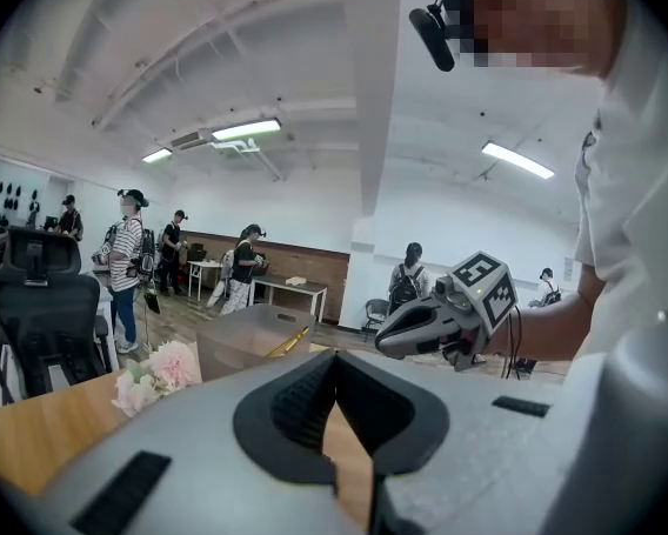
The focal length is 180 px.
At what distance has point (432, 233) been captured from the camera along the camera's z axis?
3.03 meters

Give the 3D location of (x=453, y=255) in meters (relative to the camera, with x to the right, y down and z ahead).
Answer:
(2.243, -0.214, 2.983)

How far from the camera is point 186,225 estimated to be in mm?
3830

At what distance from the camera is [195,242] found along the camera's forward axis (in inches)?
149.84

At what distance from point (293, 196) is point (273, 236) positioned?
0.93 meters

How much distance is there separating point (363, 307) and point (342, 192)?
2.25 meters

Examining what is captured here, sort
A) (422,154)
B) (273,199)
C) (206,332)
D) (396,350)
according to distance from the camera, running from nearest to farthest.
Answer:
(396,350) < (206,332) < (422,154) < (273,199)

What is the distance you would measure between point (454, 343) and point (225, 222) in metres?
4.55

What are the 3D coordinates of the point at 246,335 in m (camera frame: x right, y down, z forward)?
(-0.336, 0.265, 0.619)

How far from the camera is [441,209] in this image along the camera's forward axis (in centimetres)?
298.0

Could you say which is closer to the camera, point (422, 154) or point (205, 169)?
point (422, 154)

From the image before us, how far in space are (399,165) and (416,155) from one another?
37.2cm

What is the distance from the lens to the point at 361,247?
3122mm

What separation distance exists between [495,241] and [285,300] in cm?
441.2

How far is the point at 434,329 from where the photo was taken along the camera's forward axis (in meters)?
0.20

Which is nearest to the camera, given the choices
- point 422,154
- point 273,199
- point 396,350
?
point 396,350

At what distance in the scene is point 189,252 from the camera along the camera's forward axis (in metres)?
3.22

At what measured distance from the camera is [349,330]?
10.410ft

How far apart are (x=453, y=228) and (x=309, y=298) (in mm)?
3057

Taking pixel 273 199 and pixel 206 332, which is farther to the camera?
pixel 273 199

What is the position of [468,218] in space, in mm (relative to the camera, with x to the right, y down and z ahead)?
(2602, -943, 2896)

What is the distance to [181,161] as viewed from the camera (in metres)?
3.26

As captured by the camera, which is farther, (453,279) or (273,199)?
(273,199)
